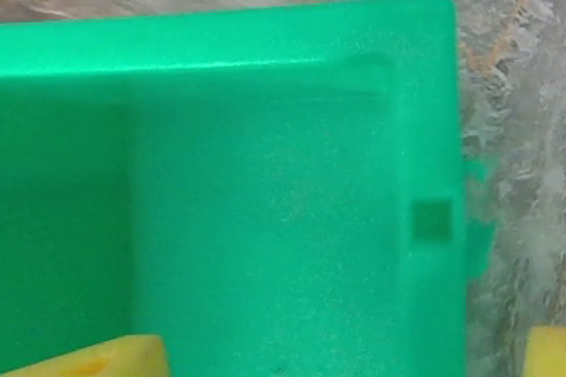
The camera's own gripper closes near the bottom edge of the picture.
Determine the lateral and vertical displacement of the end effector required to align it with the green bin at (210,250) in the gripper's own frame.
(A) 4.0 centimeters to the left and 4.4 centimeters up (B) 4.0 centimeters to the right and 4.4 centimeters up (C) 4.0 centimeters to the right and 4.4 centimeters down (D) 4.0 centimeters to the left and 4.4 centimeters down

(D)

